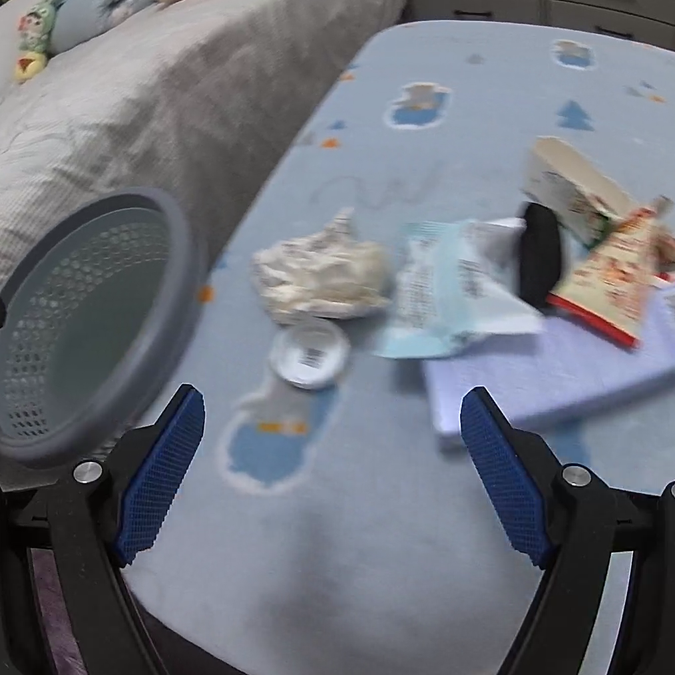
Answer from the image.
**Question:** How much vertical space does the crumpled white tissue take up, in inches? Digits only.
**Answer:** 1.5

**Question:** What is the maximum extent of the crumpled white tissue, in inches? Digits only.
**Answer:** 2.8

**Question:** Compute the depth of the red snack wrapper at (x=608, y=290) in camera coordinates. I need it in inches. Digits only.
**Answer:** 6.3

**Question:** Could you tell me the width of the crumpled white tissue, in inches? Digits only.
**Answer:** 2.0

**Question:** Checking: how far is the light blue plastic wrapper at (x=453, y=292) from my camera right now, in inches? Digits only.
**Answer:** 7.0

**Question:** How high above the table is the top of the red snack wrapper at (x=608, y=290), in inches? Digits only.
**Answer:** 1.8

